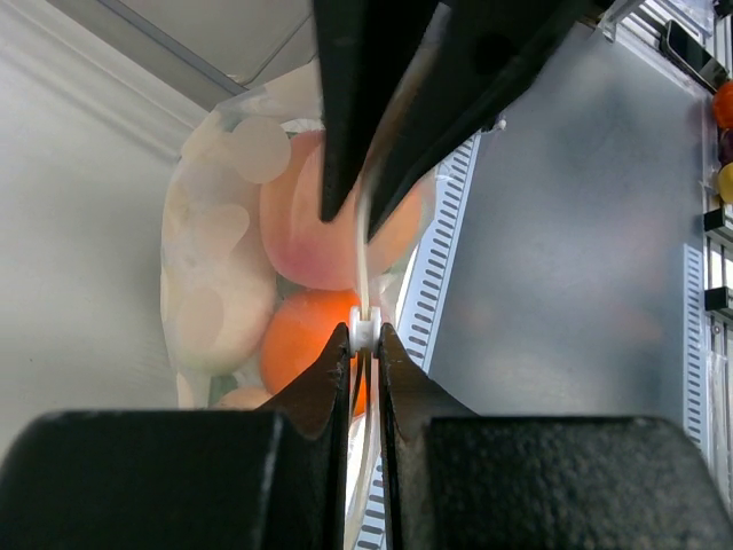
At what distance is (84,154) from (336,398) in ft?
1.092

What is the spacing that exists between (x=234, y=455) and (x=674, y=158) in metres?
0.777

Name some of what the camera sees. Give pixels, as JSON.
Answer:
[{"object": "small clear crinkly zip-top bag", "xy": [206, 229]}, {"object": "thin clear zipper strip", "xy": [362, 264]}]

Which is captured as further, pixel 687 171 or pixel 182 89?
pixel 687 171

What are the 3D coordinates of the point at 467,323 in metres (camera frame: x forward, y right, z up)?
(0.425, 0.092, -0.043)

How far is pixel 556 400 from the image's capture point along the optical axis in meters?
0.444

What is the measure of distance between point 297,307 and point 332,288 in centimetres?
2.4

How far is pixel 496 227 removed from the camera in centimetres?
47.0

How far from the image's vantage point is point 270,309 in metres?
0.220

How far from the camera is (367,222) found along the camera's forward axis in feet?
0.464

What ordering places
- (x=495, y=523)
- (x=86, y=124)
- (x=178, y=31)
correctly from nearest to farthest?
1. (x=495, y=523)
2. (x=86, y=124)
3. (x=178, y=31)

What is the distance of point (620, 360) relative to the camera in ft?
1.622

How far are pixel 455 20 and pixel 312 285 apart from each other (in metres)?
0.139

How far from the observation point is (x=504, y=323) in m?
0.443

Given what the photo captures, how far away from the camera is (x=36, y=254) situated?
0.298 meters

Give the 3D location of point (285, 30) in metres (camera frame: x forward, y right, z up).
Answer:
(0.424, -0.081, 0.237)

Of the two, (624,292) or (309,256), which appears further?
(624,292)

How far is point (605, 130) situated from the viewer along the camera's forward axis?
592 millimetres
